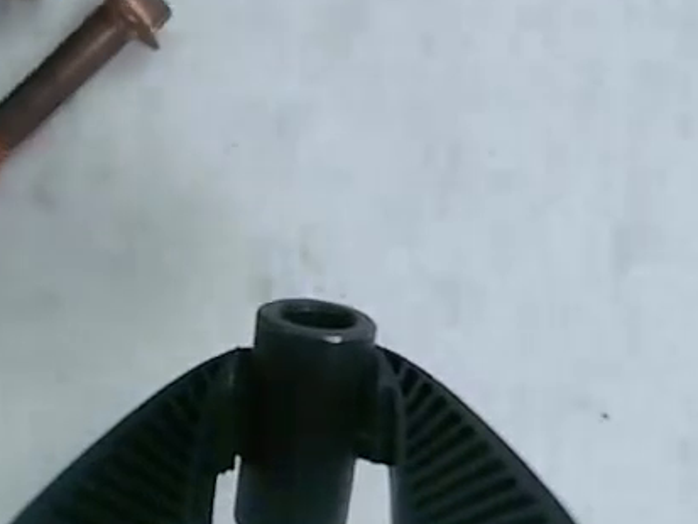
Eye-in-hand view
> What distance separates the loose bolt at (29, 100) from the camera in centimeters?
17 centimeters.
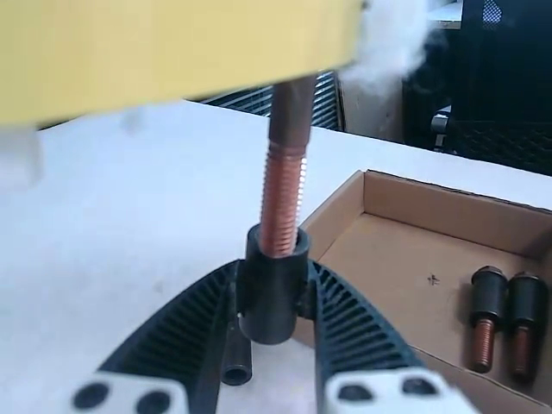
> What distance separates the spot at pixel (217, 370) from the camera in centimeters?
10 centimeters.
